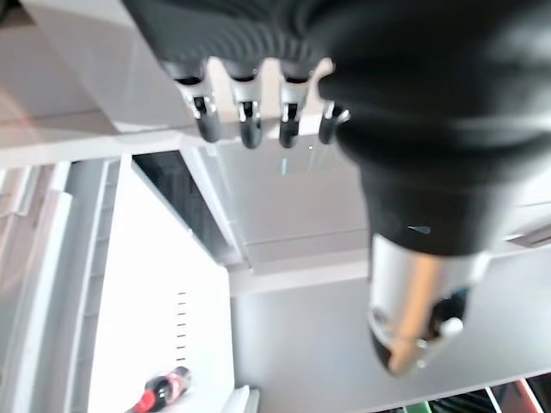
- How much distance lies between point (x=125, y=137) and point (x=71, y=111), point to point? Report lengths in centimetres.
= 3.2
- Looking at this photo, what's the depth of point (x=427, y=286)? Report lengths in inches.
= 3.3
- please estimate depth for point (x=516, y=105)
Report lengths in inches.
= 1.9
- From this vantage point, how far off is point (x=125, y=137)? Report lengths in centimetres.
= 15.6
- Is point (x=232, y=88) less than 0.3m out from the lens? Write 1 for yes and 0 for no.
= 1
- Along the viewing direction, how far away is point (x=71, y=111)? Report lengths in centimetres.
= 15.4
